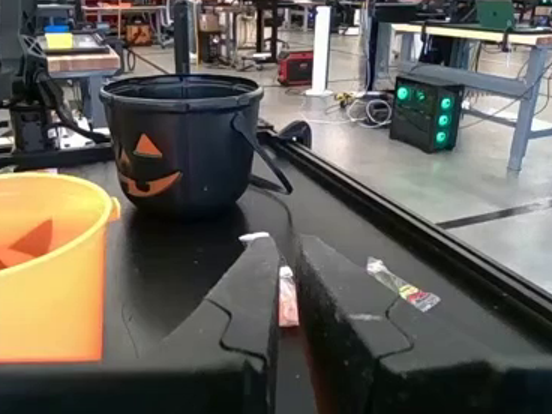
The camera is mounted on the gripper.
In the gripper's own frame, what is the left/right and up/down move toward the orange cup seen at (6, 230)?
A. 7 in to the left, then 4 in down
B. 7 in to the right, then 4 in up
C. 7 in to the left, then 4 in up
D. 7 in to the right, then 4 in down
A
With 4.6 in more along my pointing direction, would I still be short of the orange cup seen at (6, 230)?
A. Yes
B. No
A
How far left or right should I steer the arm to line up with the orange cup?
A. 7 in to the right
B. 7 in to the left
B
